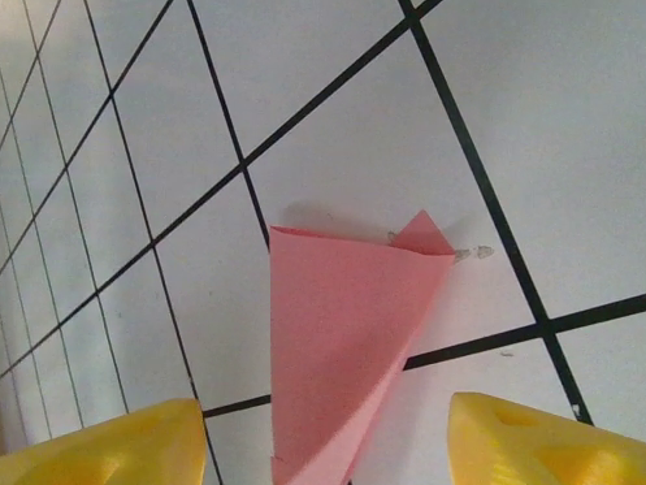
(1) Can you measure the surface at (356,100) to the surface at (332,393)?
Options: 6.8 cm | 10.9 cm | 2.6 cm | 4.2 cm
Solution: 10.9 cm
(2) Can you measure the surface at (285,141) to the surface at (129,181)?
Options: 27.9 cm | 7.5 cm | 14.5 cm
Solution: 14.5 cm
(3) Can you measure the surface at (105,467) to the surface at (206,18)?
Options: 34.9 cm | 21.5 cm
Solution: 21.5 cm
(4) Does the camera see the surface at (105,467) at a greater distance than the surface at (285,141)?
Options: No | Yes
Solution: No
